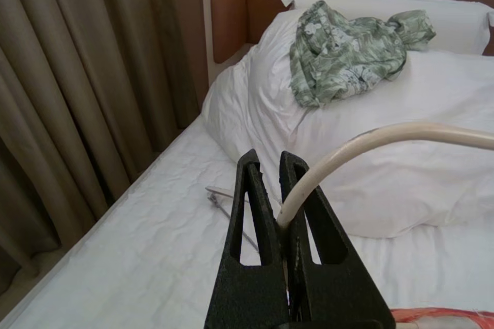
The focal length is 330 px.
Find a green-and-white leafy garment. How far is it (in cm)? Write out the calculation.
Position in the image: (350, 50)
Opposite edges: (290, 63), (428, 17)
Size in pixels = √((428 - 290)² + (63 - 17)²) = 145 px
True size ≈ 43.4 cm
Distance from the camera = focal length × true size / size in pixels = 330 × 43.4 / 145 = 98.8 cm
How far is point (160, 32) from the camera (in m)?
1.895
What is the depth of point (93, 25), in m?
1.575
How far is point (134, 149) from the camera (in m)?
1.916
